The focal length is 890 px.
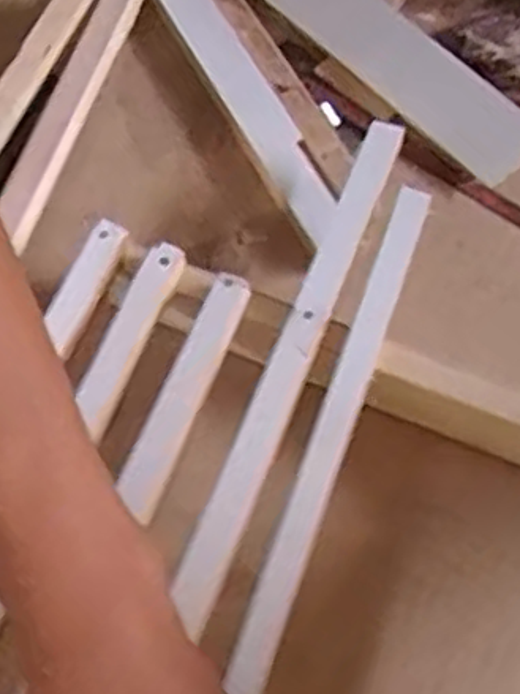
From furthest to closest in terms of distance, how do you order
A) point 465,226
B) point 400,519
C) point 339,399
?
point 465,226, point 400,519, point 339,399

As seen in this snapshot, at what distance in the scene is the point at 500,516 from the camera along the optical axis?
17.87 inches

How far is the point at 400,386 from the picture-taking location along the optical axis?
0.437 m

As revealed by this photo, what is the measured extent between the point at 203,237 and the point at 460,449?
18.8 cm

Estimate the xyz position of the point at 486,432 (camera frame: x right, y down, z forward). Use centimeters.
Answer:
(11.1, 4.1, 44.2)

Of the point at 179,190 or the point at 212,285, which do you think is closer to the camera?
the point at 212,285

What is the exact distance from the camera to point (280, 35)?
569 mm

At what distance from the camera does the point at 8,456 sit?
32.3 cm

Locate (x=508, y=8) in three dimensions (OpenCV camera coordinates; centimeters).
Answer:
(16.3, -22.2, 56.4)

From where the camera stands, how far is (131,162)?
0.545 meters

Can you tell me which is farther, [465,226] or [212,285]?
[465,226]

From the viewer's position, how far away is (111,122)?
553 millimetres

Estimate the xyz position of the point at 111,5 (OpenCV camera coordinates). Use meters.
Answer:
(-0.095, -0.217, 0.546)

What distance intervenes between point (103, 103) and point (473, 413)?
0.301 m

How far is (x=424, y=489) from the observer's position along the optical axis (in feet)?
1.515

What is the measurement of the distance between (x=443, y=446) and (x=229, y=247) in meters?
0.163

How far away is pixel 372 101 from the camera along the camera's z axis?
541 millimetres

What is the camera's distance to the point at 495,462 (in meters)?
0.469

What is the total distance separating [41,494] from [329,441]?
0.135 meters

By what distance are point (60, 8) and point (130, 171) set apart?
10.9cm

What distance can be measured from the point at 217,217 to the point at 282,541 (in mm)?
218

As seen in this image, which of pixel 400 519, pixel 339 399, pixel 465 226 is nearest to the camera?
pixel 339 399

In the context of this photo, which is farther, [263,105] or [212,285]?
[263,105]
